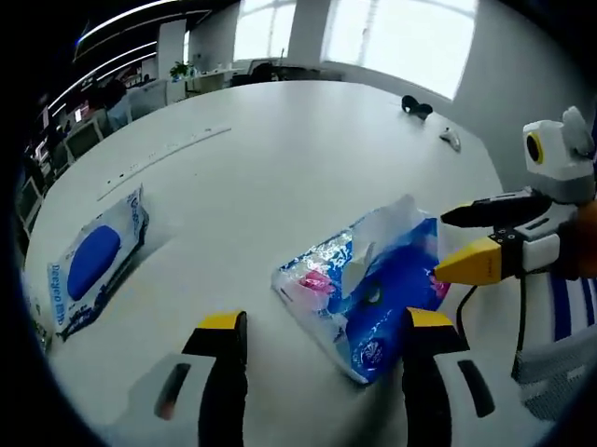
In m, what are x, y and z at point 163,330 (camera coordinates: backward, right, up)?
(-0.100, -0.116, -0.075)

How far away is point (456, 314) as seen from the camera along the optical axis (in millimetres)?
140

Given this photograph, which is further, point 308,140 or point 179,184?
point 308,140

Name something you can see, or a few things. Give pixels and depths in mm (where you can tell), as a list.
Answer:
- blue tissue pack (373, 289): 133 mm
- blue-and-white wipes pack (93, 261)

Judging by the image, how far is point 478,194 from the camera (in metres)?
0.311

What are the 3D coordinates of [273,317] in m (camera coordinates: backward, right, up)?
(-0.127, -0.031, -0.061)

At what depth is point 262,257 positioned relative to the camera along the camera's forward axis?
158 mm

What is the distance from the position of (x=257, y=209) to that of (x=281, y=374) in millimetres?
152

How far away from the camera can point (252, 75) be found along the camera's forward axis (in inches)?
67.75

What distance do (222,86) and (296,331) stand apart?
325.7 centimetres

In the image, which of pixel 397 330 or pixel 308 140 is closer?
pixel 397 330

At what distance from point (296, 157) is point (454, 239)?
0.242m

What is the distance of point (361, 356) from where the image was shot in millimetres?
104

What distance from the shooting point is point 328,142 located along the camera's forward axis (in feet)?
1.041

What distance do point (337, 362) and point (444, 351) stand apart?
7.3 cm

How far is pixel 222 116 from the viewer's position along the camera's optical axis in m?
0.380

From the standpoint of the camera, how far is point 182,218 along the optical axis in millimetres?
171

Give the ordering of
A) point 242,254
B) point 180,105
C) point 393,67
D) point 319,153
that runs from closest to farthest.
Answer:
point 242,254
point 319,153
point 180,105
point 393,67
